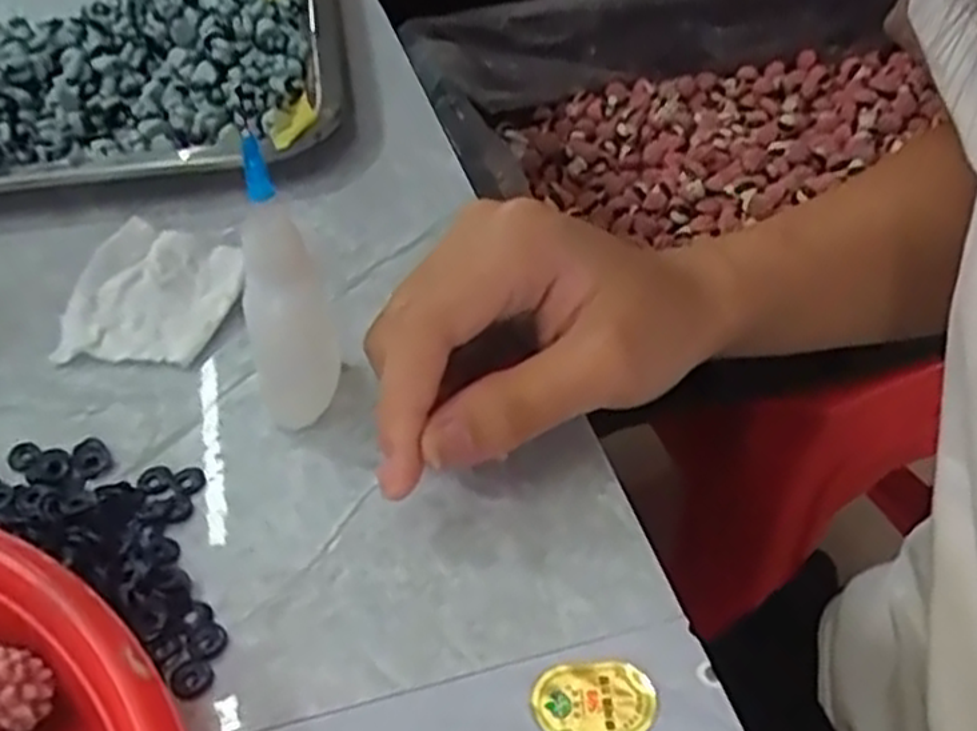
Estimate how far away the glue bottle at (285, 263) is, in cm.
25.5
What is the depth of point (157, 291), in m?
0.312
